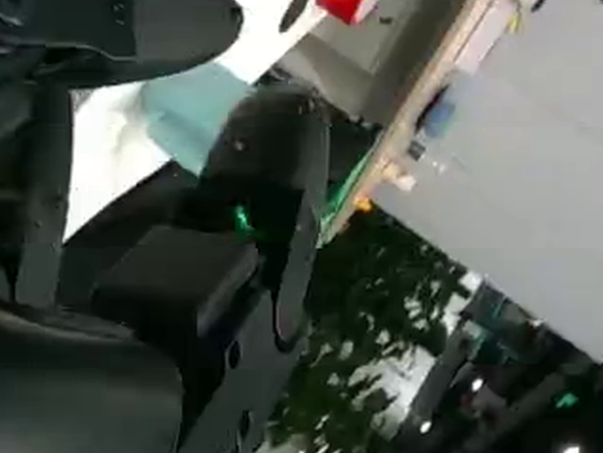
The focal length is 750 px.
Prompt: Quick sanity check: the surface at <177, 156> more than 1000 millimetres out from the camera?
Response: Nope.

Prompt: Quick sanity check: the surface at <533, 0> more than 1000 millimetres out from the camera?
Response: Yep.

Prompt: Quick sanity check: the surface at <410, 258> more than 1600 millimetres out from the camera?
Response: Yep.

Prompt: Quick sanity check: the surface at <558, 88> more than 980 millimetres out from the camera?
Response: Yep.

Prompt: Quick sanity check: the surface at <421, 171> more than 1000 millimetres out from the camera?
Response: Yep.

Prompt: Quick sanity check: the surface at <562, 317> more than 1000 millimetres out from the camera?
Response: Yep.

